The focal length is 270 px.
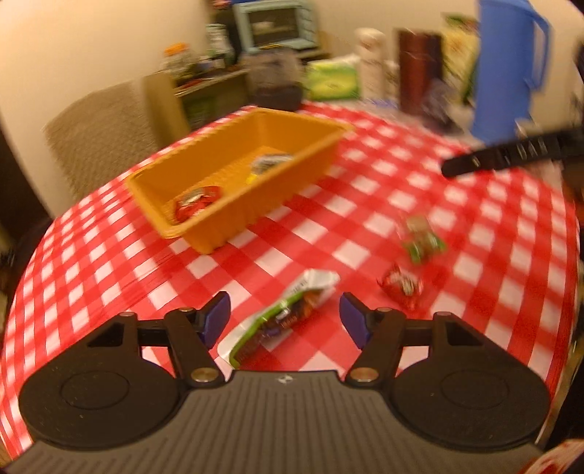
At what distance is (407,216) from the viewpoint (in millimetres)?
295

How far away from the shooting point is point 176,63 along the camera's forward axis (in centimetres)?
98.7

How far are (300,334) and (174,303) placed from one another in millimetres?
132

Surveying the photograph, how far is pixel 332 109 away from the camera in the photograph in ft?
1.869

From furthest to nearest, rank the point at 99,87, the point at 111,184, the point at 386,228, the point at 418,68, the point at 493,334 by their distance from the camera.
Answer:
1. the point at 99,87
2. the point at 111,184
3. the point at 418,68
4. the point at 386,228
5. the point at 493,334

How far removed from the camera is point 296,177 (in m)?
0.328

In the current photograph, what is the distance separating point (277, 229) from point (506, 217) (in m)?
0.295

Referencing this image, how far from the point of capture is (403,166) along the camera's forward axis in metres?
0.369

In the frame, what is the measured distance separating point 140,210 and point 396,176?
392 mm

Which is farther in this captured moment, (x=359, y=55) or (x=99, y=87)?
(x=99, y=87)

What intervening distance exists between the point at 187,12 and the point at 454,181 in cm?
147.0

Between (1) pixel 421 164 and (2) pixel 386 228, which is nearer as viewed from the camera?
(2) pixel 386 228

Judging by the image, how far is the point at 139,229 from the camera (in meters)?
0.360

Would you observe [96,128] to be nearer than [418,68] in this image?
No

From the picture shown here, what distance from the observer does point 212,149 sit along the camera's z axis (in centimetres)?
42.4

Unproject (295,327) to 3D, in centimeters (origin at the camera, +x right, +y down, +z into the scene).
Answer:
(0.9, 8.3, 22.0)

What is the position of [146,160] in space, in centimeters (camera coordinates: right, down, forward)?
(-31.3, -15.8, 54.9)

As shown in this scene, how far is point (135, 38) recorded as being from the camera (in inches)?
36.36

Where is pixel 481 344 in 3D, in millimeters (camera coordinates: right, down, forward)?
(62, 36, 64)

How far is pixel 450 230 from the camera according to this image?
265mm

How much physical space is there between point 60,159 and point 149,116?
525mm

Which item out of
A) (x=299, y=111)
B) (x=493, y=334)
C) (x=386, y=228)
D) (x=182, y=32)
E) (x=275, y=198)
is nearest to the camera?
(x=493, y=334)

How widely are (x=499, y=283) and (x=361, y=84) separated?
0.540 m
